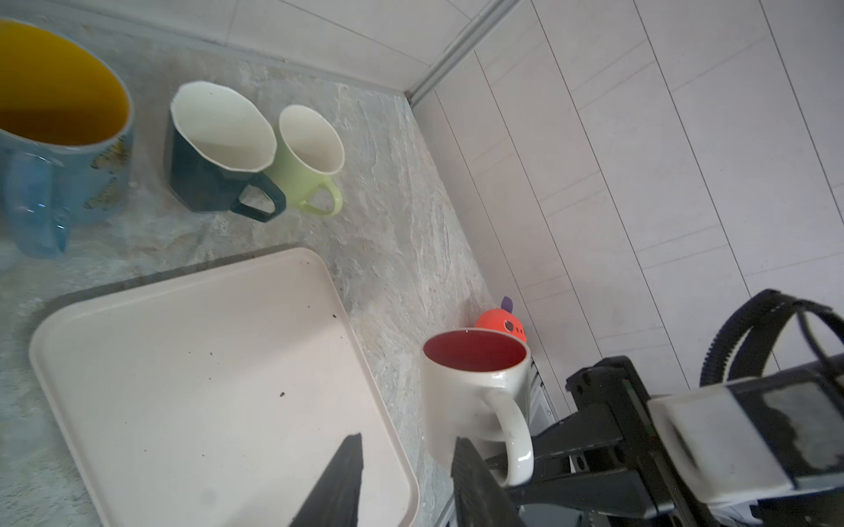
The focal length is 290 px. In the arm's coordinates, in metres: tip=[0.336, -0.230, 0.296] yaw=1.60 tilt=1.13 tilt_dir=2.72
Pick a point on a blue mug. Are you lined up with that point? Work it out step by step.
Blue mug: pixel (66, 103)
Going straight down, the gripper lands at: (200, 449)
Offset right in the image ≈ -0.166 m
Offset up in the image ≈ 0.220 m
Image right, in the arm's axes = (cos(yaw), sin(yaw)) = (cos(1.60), sin(1.60)) = (-0.029, 1.000)
Image up, in the arm's axes = (-sin(yaw), cos(yaw)) = (-1.000, -0.029)
Move = offset right × image right + offset up × image up = -0.166 × (-0.029, 1.000) + 0.220 × (-1.000, -0.029) = (-0.215, -0.172) m
Goal = tip + move = (0.336, -0.230) + (-0.215, -0.172) = (0.121, -0.402) m
Distance to move = √((-0.215)² + (-0.172)²) = 0.275 m
Lined up (within 0.02 m)? 0.275 ≥ 0.02, so no
